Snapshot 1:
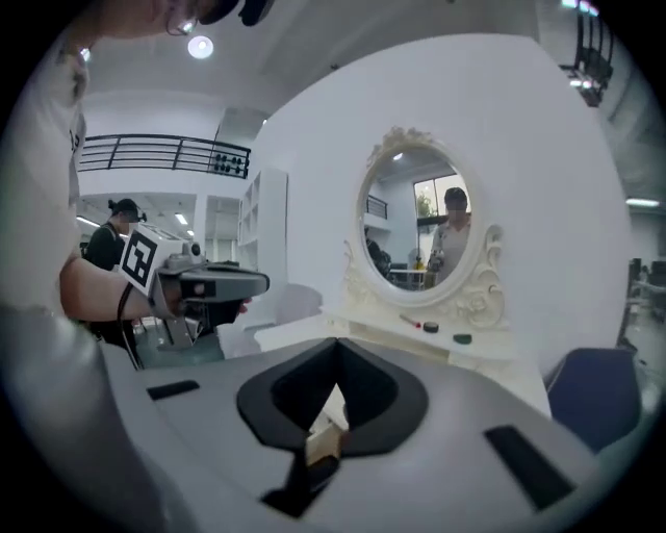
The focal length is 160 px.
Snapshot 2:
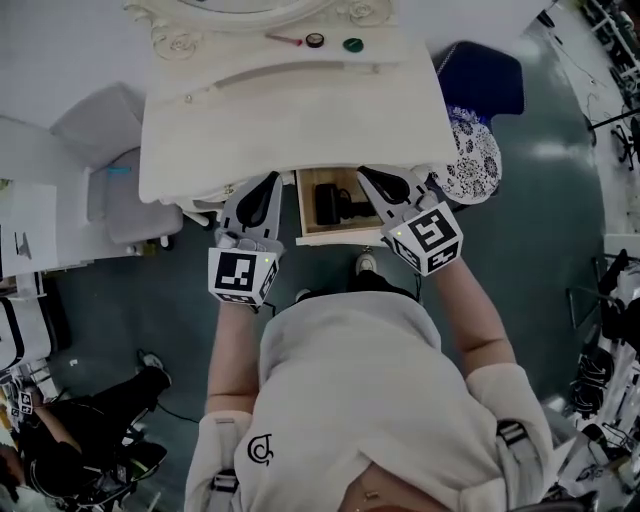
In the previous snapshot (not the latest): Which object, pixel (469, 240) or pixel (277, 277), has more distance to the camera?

Pixel (277, 277).

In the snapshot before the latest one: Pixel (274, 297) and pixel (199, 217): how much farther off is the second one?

3.2 feet.

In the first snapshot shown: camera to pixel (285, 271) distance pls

4.3 feet.

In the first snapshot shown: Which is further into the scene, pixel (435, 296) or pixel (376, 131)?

Pixel (376, 131).

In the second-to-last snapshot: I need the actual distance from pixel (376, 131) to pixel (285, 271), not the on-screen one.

3.8 feet.

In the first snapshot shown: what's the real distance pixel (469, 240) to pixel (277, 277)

4.1 feet.

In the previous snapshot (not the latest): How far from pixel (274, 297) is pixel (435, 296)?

3.8 feet.

